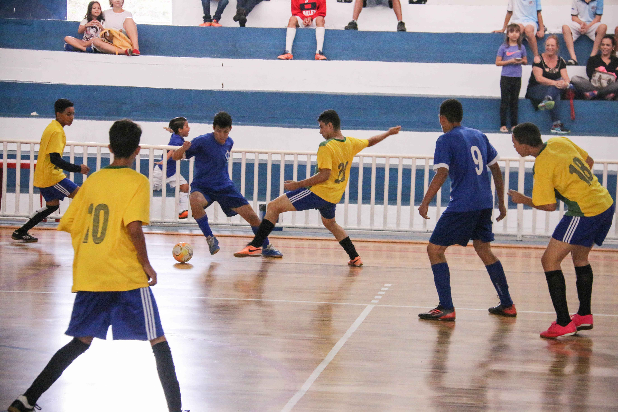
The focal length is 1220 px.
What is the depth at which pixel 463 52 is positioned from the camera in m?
24.5

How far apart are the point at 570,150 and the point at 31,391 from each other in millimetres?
3984

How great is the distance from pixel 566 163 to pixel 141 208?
3.38 metres

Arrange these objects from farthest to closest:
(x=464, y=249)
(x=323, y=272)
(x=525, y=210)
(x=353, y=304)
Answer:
1. (x=525, y=210)
2. (x=464, y=249)
3. (x=323, y=272)
4. (x=353, y=304)

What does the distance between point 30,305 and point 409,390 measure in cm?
386

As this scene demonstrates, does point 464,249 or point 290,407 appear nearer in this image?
point 290,407

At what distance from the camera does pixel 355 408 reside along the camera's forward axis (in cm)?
515

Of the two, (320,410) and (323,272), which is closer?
(320,410)

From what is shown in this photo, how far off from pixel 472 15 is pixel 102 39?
775 centimetres

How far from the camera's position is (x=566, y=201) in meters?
7.79

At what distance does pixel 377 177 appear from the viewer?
2170 centimetres

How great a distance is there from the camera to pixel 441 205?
2136cm

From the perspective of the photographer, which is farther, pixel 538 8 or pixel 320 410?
pixel 538 8

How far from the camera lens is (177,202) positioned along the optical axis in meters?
18.2

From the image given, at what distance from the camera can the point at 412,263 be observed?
44.6ft

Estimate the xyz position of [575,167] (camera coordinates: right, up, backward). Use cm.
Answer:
(163, 23, -748)

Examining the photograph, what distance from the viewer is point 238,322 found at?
8.08 m

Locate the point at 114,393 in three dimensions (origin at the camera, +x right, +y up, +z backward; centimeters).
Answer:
(-87, -83, -546)

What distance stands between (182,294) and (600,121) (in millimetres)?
14467

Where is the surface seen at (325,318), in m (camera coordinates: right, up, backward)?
(0.12, -0.77, -8.41)

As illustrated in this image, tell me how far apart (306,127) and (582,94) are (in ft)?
17.0

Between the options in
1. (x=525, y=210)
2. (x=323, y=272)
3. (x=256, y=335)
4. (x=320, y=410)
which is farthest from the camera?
(x=525, y=210)

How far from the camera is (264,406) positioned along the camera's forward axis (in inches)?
203
